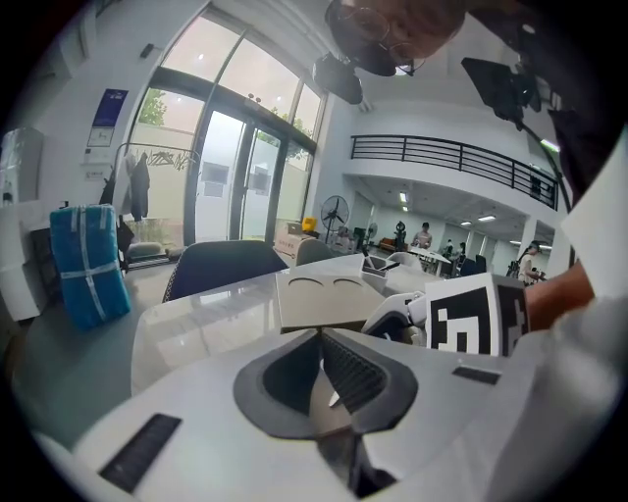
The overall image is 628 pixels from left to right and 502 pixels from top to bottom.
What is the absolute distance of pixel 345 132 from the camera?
330.8 centimetres

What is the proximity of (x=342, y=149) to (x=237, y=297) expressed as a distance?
4.384 metres

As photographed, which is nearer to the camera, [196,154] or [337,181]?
[196,154]

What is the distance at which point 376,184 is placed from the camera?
495.9 cm

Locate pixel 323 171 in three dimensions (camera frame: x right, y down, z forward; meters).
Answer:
(0.209, -1.932, 3.214)

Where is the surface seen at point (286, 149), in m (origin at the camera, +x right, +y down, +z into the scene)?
(-0.567, -2.069, 2.568)

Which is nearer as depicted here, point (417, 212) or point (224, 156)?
point (224, 156)

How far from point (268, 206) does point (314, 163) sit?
5.026 feet

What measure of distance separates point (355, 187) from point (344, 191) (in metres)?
0.720

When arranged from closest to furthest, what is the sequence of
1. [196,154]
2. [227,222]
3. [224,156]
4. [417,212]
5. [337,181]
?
[196,154] < [224,156] < [227,222] < [337,181] < [417,212]

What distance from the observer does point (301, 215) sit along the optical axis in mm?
3570

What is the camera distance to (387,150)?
3143 millimetres

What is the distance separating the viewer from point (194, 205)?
172.5cm

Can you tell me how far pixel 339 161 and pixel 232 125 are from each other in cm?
268.6

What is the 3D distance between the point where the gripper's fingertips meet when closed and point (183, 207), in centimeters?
248.2

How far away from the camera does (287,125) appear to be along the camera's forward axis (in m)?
2.371

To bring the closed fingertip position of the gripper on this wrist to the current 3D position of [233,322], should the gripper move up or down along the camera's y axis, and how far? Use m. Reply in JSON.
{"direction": "down", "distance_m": 0.079}

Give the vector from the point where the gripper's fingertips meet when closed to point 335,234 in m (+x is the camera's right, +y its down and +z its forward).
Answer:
(0.570, -0.557, 3.967)

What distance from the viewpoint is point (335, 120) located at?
9.417 feet

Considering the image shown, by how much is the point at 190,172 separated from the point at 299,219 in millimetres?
2462

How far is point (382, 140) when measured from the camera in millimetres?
3142

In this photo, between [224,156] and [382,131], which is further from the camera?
[382,131]

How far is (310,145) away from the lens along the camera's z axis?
9.653 feet

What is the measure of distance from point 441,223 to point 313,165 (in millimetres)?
5443

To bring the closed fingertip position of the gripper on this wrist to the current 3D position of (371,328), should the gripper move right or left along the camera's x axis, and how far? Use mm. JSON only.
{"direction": "right", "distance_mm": 76}

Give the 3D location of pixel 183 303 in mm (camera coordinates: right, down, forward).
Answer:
(-275, 107, 242)

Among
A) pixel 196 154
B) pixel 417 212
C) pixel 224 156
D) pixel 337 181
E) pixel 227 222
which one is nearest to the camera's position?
pixel 196 154
